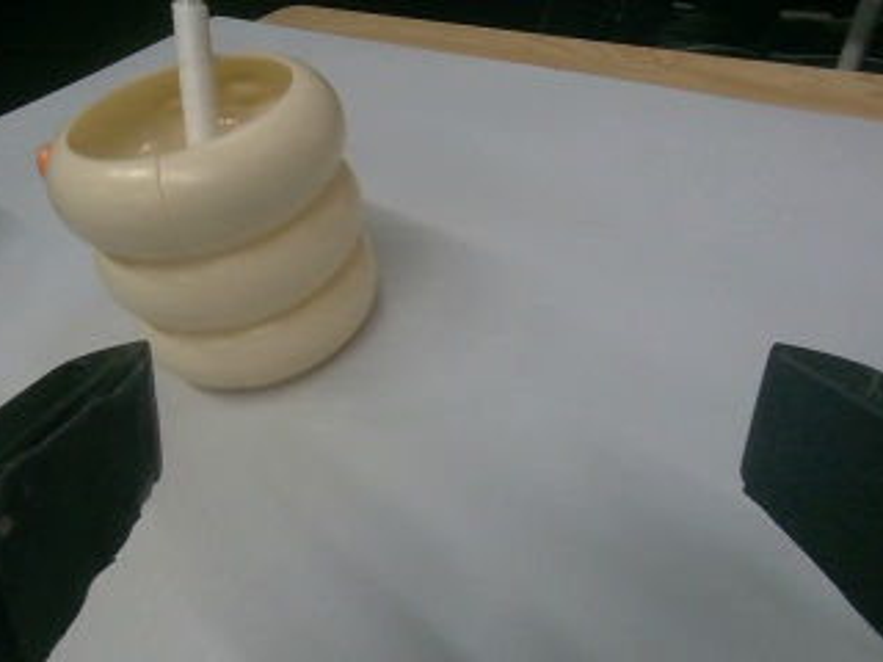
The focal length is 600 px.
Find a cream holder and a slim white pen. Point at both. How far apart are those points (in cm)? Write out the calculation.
Cream holder: at (219, 222), depth: about 17.8 cm
Slim white pen: at (200, 56), depth: about 21.3 cm
Offset across the image: about 6.8 cm
Depth offset = 21.3 - 17.8 = 3.5 cm
Distance = sqrt(offset across the image^2 + depth offset^2) = sqrt(6.8^2 + 3.5^2) = 7.6 cm
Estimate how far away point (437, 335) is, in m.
0.241
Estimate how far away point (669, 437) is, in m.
0.191
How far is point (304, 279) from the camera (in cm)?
20.5
